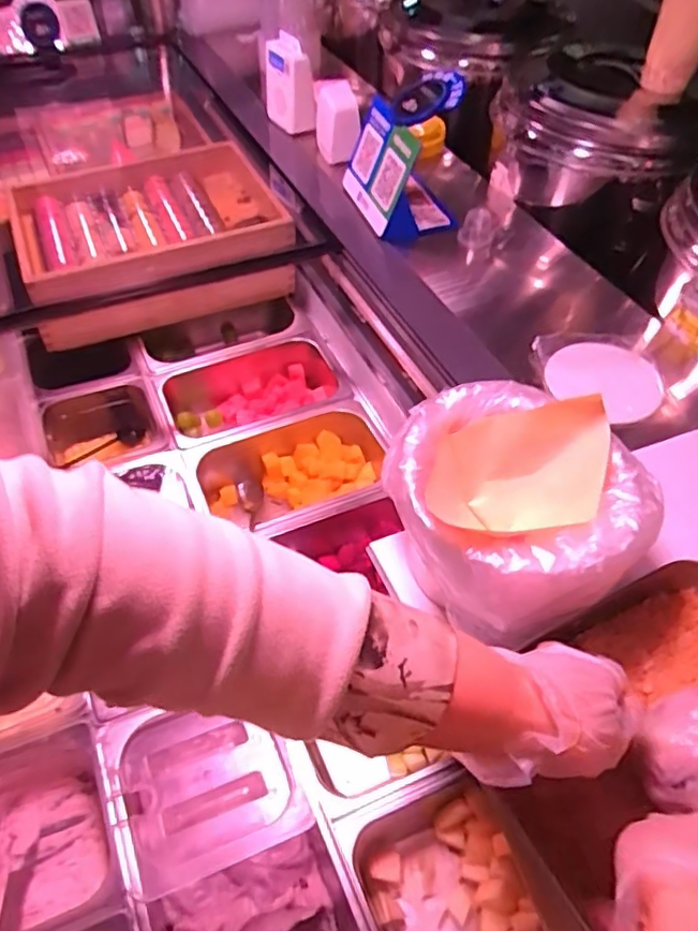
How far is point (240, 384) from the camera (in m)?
0.915
